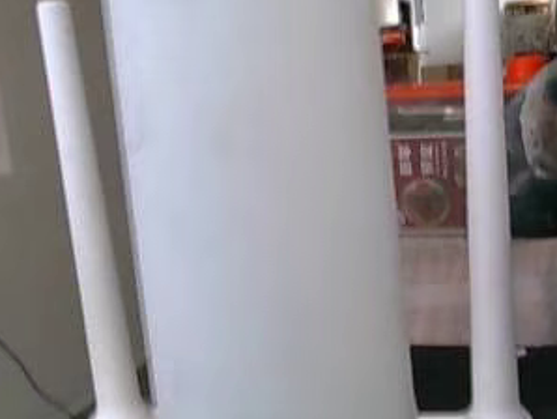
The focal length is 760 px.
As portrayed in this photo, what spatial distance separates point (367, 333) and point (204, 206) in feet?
0.076

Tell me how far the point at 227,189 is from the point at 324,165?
0.43 inches

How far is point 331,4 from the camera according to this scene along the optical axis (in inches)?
3.30

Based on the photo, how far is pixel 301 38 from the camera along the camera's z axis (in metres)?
0.082

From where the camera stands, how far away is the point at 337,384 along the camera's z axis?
84 millimetres

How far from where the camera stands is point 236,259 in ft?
0.266

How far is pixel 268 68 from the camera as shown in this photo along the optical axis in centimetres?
8.0

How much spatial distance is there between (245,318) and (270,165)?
0.016 metres

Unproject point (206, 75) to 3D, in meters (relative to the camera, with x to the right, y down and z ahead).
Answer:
(-0.007, -0.014, 0.080)

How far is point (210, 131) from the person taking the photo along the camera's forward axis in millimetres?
81

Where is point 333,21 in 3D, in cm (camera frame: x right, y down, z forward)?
(0.6, -2.1, 8.4)

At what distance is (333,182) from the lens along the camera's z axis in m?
0.083

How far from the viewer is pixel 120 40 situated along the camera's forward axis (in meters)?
0.086

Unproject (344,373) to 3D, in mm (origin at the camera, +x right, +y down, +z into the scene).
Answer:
(7, 18, 84)

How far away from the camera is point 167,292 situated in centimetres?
8.5

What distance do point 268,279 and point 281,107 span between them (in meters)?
0.018
